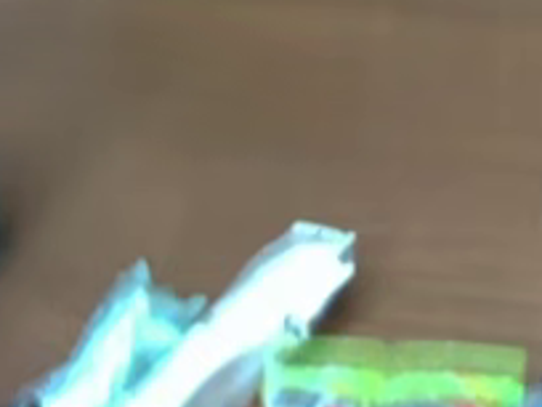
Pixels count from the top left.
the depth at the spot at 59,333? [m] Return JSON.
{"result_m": 0.640}
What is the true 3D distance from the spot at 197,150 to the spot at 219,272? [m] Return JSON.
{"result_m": 0.156}
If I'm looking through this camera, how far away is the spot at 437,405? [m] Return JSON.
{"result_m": 0.406}
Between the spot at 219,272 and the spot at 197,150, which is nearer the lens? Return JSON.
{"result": "spot at 219,272"}
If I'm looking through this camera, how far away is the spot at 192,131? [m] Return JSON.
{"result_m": 0.768}
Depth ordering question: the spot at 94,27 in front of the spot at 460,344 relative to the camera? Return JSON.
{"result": false}
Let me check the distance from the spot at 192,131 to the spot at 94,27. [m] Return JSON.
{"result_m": 0.310}
